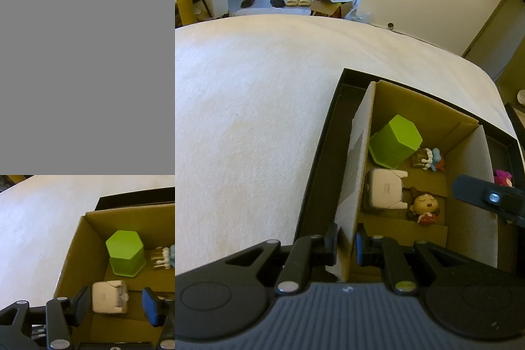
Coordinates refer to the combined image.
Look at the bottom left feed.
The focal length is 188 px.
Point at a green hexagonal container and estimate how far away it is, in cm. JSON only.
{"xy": [127, 253], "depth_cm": 24.9}
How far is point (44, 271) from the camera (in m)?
0.389
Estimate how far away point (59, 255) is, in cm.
39.2
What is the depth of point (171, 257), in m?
0.254
